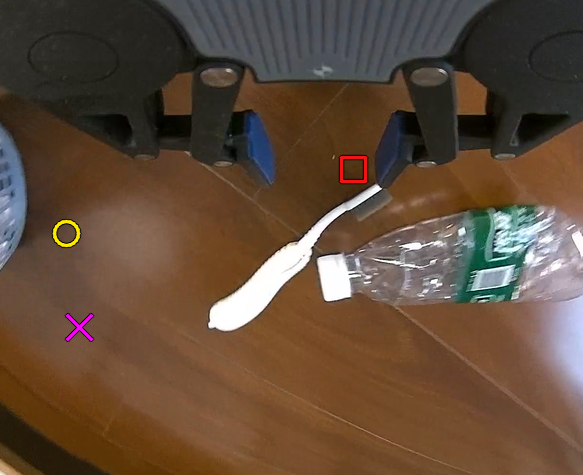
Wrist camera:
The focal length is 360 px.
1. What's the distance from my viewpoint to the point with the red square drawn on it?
Approximately 24.3 centimetres.
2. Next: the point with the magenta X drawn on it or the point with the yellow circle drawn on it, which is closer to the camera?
The point with the yellow circle drawn on it.
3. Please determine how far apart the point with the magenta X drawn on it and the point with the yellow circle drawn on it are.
Approximately 10.9 centimetres.
